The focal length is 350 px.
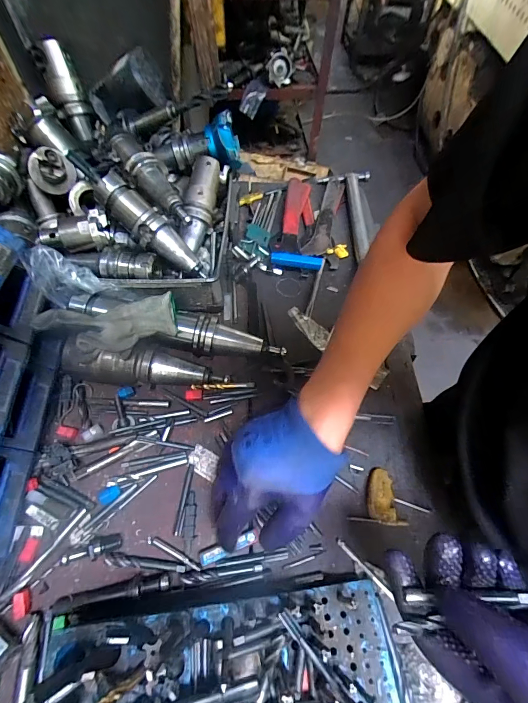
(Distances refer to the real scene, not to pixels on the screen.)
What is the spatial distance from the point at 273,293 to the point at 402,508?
1.184 feet

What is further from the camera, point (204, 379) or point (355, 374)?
point (204, 379)

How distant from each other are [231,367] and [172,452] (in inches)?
5.47

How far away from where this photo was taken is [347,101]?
2161 millimetres

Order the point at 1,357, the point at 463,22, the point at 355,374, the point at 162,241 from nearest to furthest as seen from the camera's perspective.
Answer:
the point at 355,374, the point at 1,357, the point at 162,241, the point at 463,22

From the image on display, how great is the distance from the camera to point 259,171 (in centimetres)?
141.8

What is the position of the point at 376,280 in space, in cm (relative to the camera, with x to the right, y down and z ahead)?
(11.4, -7.2, 35.8)

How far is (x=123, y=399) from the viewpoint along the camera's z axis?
0.475 m

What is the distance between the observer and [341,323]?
1.200ft

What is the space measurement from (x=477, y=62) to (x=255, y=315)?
1.775 m

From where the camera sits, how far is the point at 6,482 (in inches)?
14.90

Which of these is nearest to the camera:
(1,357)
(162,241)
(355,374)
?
(355,374)

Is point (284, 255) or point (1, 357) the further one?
point (284, 255)

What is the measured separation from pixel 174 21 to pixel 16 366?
1.756 feet

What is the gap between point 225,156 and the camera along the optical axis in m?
0.572

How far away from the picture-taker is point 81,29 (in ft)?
2.010

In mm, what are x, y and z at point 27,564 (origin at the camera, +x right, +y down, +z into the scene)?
(-248, 224, 372)

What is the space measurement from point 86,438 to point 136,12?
66.8 cm

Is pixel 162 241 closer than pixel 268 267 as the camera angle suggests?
Yes

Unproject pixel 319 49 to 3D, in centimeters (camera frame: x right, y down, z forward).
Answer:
(33.3, -180.8, 212.0)

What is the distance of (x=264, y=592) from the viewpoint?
14.56 inches

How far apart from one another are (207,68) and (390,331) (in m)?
0.525

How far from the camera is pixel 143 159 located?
1.609 feet
